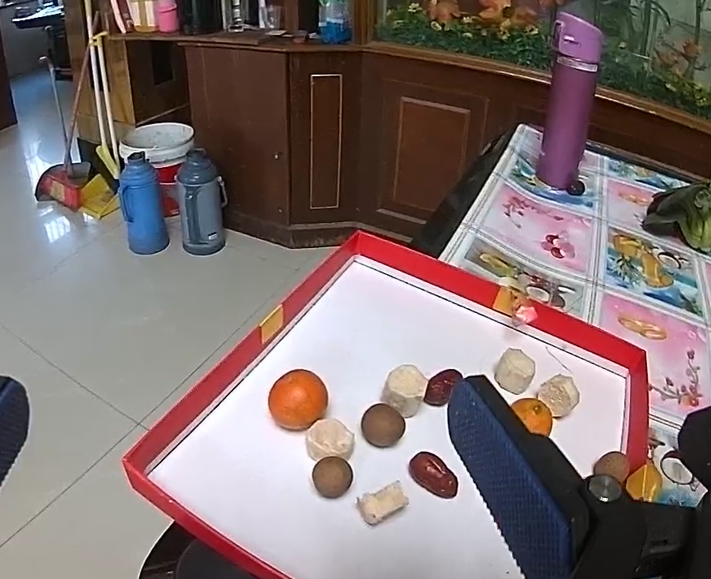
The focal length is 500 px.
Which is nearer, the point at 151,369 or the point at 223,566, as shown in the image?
the point at 223,566

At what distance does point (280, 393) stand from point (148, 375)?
3.713 ft

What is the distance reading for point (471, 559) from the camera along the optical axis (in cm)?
22.9

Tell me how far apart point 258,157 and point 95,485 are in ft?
3.80

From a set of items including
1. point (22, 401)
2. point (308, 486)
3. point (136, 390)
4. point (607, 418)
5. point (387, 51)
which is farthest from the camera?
point (387, 51)

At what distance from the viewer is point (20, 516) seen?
2.799ft

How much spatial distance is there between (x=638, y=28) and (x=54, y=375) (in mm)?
1950

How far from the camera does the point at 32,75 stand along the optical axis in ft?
11.38

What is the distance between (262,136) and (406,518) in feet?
4.93

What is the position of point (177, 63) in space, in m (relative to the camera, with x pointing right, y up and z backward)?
(-0.753, 0.997, -1.931)

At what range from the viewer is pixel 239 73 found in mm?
1463

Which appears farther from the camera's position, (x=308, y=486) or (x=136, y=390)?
(x=136, y=390)

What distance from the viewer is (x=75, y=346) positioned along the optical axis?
129.0 centimetres

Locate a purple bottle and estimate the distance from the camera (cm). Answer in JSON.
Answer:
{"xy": [570, 103], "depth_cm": 55.6}

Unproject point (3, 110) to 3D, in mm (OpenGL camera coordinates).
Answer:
(-2407, 1236, -2666)

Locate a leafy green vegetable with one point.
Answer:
(700, 208)

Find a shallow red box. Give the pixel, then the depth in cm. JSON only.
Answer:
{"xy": [364, 565], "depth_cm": 22.2}

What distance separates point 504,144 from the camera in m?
0.70

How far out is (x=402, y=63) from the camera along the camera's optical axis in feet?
4.60

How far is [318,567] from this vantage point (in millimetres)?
219
